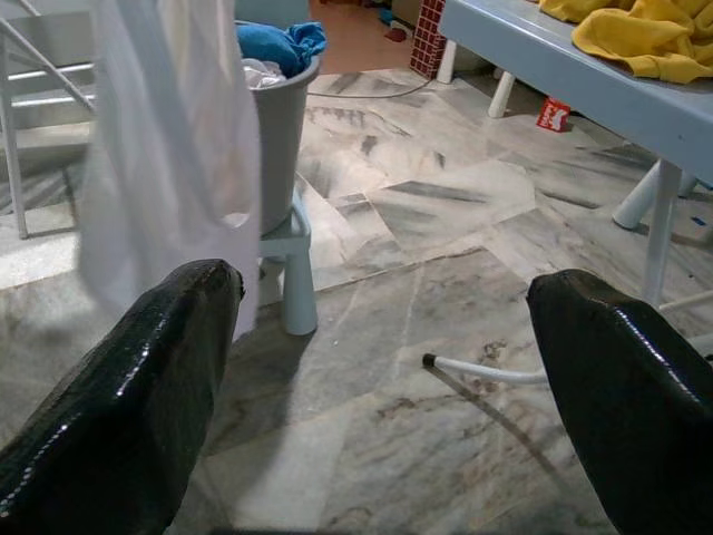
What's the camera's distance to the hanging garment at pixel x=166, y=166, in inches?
About 12.1 in from the camera.

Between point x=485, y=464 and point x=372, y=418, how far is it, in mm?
It's about 228 mm.

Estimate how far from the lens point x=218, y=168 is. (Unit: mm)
334 mm, roughly.

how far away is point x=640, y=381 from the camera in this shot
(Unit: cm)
Depth: 6.6 cm.

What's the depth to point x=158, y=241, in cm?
Roughly 32.9 cm from the viewpoint.

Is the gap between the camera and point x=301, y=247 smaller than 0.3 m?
No.

